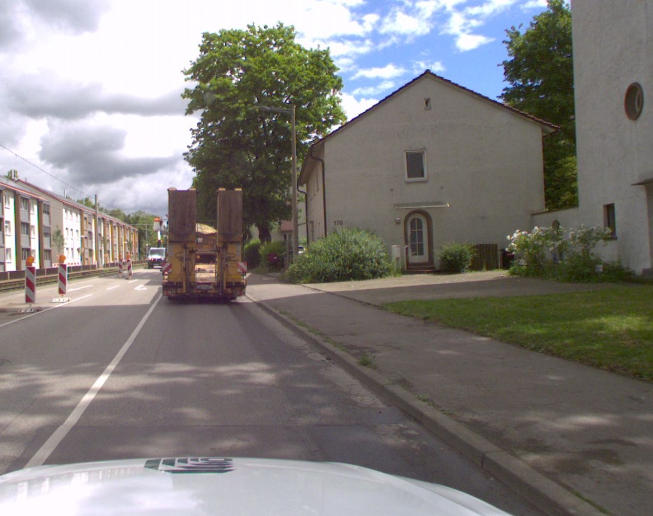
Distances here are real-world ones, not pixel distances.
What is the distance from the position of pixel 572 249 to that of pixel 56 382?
17.0 metres

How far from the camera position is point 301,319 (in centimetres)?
1167

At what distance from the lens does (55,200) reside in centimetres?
6400

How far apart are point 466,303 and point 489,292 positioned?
297 centimetres

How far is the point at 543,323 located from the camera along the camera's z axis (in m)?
9.31

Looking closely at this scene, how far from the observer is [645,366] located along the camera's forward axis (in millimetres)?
6551

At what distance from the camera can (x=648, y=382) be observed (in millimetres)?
6164

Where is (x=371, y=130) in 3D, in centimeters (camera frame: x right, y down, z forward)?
(170, -563, 2548)

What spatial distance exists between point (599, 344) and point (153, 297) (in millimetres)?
14101

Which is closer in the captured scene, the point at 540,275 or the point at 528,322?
the point at 528,322

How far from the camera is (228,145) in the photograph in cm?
3646

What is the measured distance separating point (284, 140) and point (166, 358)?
30665 millimetres

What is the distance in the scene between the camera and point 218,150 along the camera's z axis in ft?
119

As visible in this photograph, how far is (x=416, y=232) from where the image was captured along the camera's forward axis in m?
26.0

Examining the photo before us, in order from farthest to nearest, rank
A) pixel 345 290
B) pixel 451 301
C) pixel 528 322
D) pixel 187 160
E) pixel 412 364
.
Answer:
pixel 187 160, pixel 345 290, pixel 451 301, pixel 528 322, pixel 412 364

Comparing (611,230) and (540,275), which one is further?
(540,275)

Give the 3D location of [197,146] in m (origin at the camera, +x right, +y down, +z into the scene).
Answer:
(-9.60, -8.14, 38.89)

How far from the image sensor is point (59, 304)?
15.6 metres

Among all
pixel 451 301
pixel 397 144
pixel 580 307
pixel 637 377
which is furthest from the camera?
pixel 397 144

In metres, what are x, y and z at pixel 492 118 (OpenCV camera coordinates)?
(6.65, -5.94, 25.96)

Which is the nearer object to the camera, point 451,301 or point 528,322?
point 528,322

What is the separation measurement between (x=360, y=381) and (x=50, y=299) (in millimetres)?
14475

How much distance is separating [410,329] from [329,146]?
16.7 m
